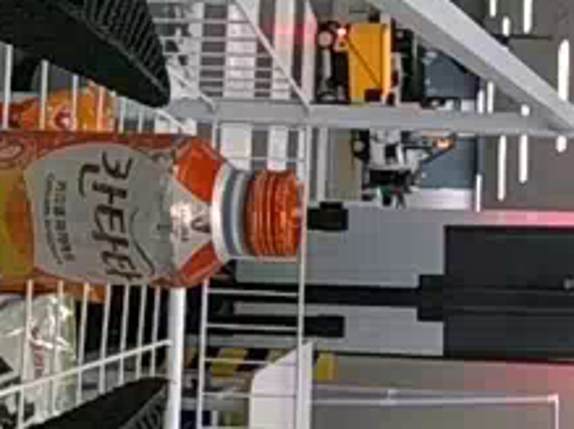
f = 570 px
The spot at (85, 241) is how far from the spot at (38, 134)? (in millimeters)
Roughly 52 mm.
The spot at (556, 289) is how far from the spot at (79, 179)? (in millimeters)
Roughly 1292 mm.
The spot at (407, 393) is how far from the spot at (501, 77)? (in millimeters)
Roughly 1828 mm.
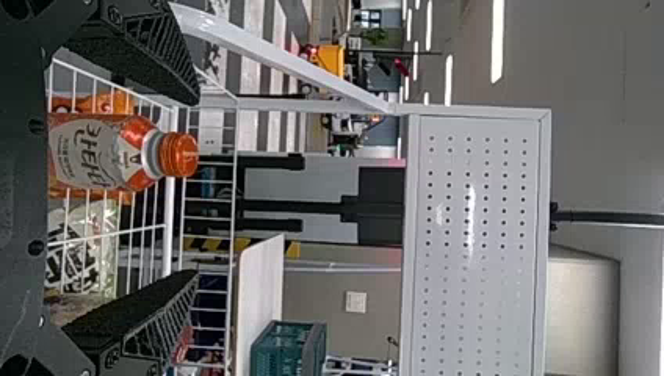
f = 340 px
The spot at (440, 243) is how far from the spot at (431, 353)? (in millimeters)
Roughly 149 mm.
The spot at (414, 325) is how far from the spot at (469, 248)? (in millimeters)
Roughly 128 mm.
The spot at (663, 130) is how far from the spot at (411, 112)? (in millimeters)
Roughly 2029 mm.
